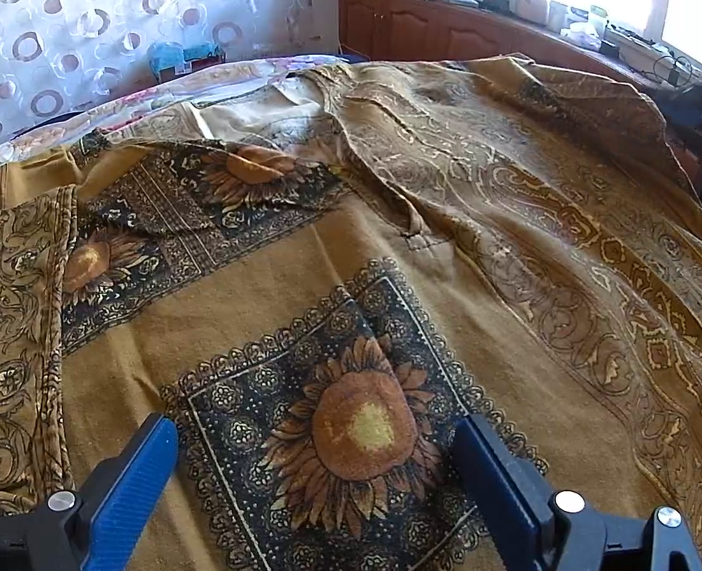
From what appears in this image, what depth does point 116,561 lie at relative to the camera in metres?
0.055

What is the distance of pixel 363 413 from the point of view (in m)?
0.111

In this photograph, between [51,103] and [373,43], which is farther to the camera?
[373,43]

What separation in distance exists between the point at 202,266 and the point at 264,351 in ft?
0.157

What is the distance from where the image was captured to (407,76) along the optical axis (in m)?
0.303

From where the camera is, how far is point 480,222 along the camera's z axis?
17.5 cm

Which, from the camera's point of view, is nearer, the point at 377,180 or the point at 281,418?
the point at 281,418

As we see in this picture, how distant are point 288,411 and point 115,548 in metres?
0.064

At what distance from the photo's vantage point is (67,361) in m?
0.112

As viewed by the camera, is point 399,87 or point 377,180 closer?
point 377,180

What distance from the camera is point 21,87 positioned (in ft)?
3.451

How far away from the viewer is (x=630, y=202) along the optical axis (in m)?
0.210

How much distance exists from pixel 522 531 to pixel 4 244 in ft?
0.766

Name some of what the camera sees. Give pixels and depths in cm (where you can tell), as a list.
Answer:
- mustard-yellow garment [312, 287]: 14.1 cm
- circle-patterned curtain [70, 0]

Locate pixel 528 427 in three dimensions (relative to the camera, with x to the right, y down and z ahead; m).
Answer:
(0.058, 0.044, 0.111)

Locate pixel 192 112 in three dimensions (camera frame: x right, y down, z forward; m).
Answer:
(-0.106, -0.122, 0.239)

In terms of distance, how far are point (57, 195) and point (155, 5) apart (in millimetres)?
1693

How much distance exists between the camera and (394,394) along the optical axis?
11.6 centimetres
